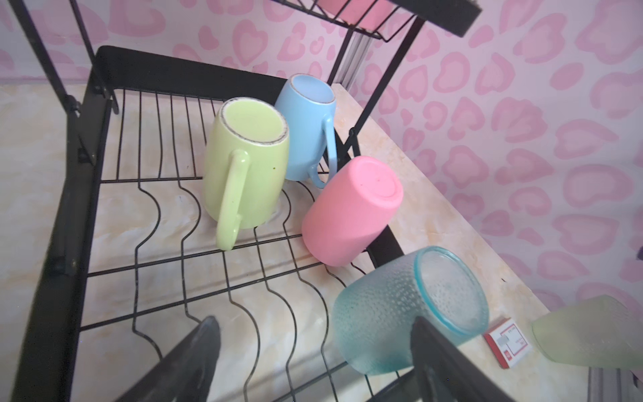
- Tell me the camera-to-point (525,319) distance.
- around 14.4 in
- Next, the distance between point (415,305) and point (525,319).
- around 14.8 in
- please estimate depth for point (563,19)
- around 13.6 in
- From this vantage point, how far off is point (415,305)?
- around 5.8 in
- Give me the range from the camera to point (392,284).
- around 6.5 in
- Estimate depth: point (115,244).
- around 7.8 in
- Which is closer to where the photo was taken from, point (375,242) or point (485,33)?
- point (375,242)
